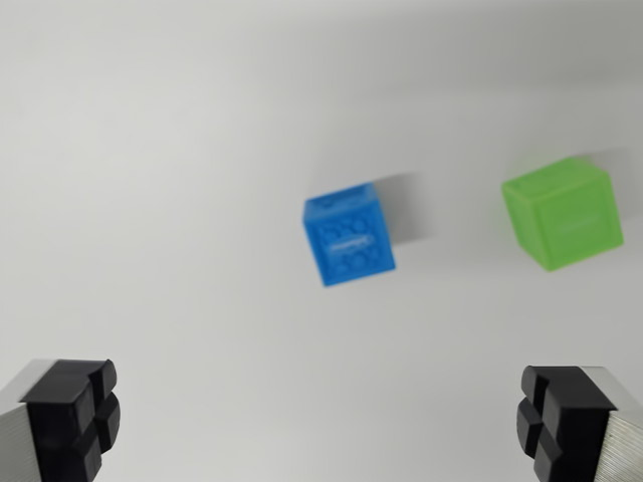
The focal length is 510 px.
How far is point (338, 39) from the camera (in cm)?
35.5
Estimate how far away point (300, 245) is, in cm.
40.5
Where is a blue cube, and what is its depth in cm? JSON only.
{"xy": [349, 237], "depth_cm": 35.0}
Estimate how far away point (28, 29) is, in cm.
35.4
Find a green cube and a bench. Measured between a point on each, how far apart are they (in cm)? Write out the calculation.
Green cube: pixel (562, 213), depth ≈ 33.9 cm
Bench: pixel (161, 151), depth ≈ 38.1 cm
Difference in the image plane ≈ 28.4 cm
Depth difference = 38.1 - 33.9 = 4.2 cm
Total distance = √(difference in the image plane² + depth difference²) = √(28.4² + 4.2²) = 28.7 cm
